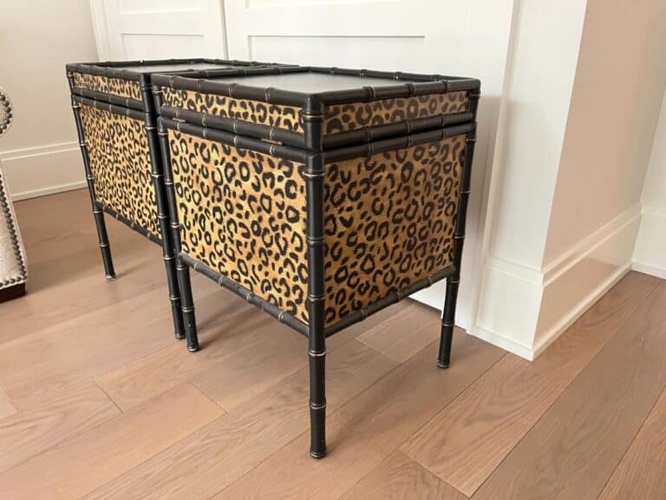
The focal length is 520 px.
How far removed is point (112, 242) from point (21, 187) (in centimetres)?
79

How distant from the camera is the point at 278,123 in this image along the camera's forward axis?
0.81 metres

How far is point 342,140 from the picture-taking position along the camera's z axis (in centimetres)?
80

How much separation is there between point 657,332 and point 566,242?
370 mm

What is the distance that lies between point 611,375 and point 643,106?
758 mm

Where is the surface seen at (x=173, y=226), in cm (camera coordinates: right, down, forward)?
(-36, -5, 117)

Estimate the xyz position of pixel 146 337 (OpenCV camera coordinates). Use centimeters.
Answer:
(-48, 23, 135)

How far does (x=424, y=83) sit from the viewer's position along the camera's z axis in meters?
0.91

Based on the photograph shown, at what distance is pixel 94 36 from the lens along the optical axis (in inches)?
98.2

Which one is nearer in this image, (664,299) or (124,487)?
(124,487)

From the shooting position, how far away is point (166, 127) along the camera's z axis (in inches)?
42.1

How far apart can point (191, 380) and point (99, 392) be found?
0.20 meters

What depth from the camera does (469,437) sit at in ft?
3.34

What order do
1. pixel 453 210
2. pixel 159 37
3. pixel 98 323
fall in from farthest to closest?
1. pixel 159 37
2. pixel 98 323
3. pixel 453 210

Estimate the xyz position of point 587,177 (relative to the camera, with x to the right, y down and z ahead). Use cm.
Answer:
(62, -18, 126)

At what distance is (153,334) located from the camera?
136cm

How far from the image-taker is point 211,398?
1.13m

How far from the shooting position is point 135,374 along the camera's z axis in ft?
3.95

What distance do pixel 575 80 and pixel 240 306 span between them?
101 cm

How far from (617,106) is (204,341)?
1187 mm

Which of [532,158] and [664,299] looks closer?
[532,158]

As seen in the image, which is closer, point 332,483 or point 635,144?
point 332,483

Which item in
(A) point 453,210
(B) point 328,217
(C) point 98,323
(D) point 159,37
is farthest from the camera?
(D) point 159,37
